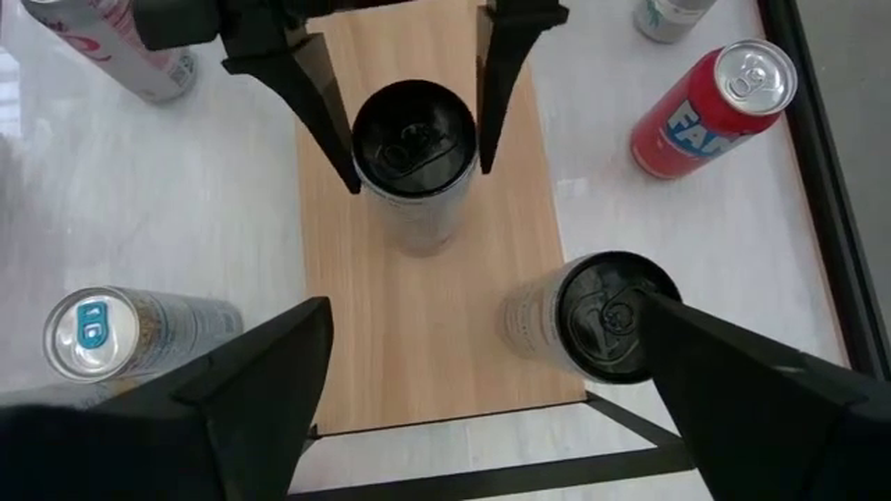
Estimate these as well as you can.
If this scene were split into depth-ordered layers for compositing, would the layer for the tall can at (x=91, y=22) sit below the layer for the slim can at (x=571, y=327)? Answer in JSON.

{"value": "yes"}

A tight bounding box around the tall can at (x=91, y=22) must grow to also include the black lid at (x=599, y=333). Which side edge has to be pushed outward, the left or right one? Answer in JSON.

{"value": "right"}

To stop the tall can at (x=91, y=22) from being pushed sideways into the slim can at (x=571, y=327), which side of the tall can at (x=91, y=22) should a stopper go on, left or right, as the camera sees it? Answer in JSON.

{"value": "right"}

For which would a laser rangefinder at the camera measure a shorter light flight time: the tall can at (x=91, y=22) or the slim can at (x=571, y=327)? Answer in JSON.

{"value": "the slim can"}

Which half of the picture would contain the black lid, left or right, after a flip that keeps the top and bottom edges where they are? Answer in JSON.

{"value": "left"}

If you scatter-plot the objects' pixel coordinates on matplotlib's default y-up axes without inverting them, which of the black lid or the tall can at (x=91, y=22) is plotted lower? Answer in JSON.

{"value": "the tall can"}

